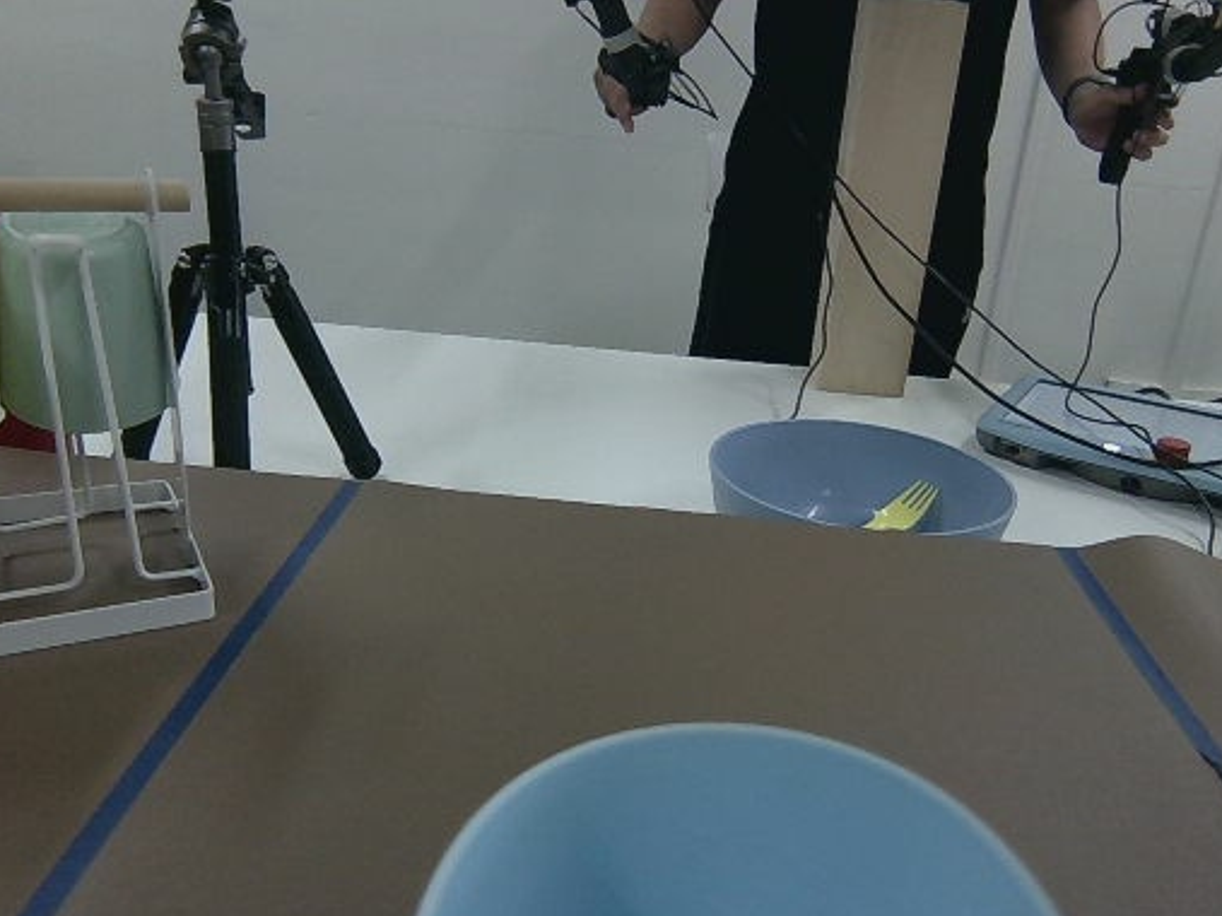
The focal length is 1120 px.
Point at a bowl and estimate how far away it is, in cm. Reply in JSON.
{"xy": [830, 473], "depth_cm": 80.0}
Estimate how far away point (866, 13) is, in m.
1.053
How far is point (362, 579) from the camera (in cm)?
52.4
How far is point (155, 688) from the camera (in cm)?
43.2
